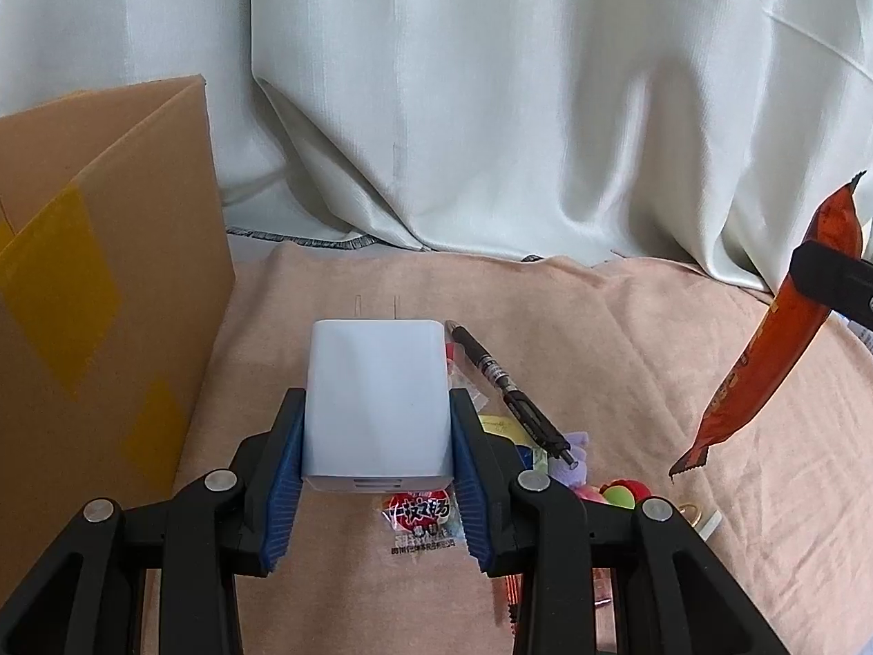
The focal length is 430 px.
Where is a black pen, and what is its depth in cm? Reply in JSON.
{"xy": [507, 392], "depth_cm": 23.0}
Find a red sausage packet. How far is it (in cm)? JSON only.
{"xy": [418, 517], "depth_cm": 19.1}
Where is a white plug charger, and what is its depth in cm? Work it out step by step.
Location: (378, 399)
Edges: (306, 405), (449, 407)
Apparent size = √((449 − 306)² + (407 − 405)²) = 143 px
True size ≈ 3.8 cm
Depth = focal length × true size ÷ apparent size = 430 × 3.8 ÷ 143 = 11.4 cm
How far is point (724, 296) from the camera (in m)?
0.314
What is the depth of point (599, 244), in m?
0.383
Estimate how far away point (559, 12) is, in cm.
24.3
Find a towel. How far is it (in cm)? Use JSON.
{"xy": [611, 358], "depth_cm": 27.1}
